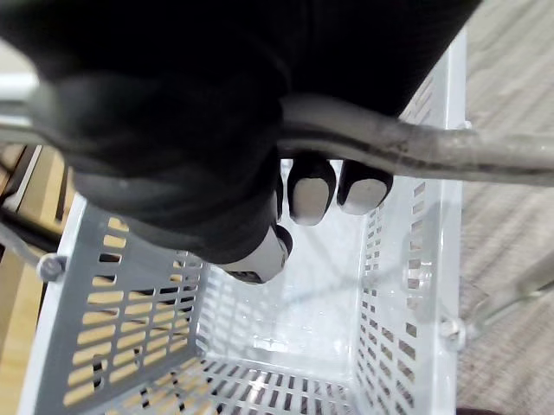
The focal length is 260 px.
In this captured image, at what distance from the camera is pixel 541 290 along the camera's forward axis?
0.331 ft

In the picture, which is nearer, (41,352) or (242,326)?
(41,352)

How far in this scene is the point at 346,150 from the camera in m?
0.069

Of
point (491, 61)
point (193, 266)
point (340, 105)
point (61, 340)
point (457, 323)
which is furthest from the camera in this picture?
point (491, 61)

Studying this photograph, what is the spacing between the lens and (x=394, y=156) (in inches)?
2.58

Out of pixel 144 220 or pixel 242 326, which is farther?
pixel 242 326

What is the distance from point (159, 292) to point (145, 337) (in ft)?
0.142

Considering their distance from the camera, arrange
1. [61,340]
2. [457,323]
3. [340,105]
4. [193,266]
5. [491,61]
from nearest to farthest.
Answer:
[340,105], [457,323], [61,340], [193,266], [491,61]

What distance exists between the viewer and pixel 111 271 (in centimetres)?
21.1

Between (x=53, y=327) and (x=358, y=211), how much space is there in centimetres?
20.9

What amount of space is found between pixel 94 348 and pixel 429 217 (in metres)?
0.256

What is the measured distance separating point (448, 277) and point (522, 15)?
4.075 ft

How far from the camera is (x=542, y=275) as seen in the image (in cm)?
10.2

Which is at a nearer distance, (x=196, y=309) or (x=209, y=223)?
(x=209, y=223)

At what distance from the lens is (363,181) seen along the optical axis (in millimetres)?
84

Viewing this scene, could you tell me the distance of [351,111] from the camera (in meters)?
0.063

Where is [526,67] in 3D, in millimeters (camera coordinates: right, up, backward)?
(739, 440, -732)

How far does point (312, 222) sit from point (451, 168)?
0.052 metres

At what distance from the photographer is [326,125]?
0.208ft

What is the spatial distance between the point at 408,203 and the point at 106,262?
234 millimetres

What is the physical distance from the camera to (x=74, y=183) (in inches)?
2.35

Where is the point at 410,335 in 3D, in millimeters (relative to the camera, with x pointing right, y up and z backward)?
(86, -71, -160)

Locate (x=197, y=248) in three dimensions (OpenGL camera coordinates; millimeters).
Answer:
(-22, -9, -78)
